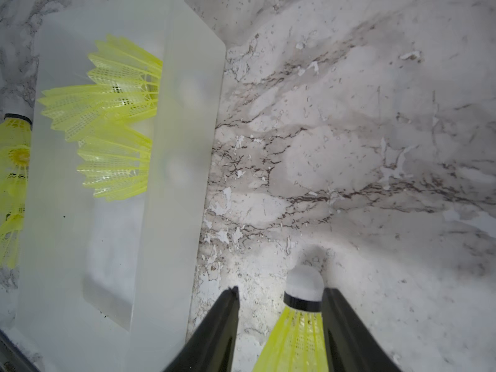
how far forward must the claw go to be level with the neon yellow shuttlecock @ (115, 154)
91 millimetres.
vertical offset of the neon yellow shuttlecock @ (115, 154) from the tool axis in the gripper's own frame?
Up: 36 millimetres.
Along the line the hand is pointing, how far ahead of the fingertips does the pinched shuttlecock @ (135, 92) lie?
112 millimetres.
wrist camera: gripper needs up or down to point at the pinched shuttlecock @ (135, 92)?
Up.
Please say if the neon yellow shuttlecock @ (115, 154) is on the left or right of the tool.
Left.
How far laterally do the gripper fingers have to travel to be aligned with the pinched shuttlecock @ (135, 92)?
Left: 110 millimetres.
